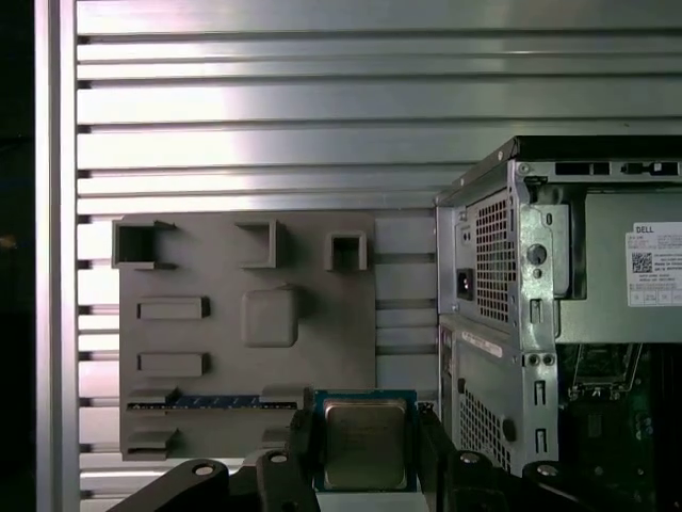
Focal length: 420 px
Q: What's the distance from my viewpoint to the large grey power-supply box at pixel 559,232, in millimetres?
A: Approximately 199 millimetres.
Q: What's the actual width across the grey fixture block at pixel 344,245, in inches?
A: The grey fixture block at pixel 344,245: about 1.3 inches.
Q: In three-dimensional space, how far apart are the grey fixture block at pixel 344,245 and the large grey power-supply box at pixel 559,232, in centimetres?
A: Around 17.8 centimetres, point to point.
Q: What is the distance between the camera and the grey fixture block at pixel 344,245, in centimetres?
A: Roughly 34.6 centimetres.
